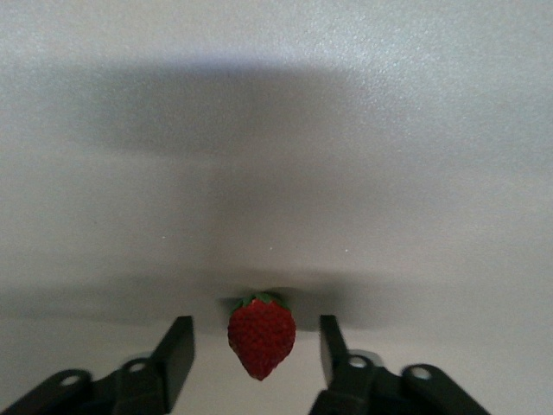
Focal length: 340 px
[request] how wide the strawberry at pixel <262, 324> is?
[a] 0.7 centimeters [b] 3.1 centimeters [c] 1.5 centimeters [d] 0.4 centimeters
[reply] [b]
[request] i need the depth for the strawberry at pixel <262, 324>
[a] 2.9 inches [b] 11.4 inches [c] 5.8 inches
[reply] [c]
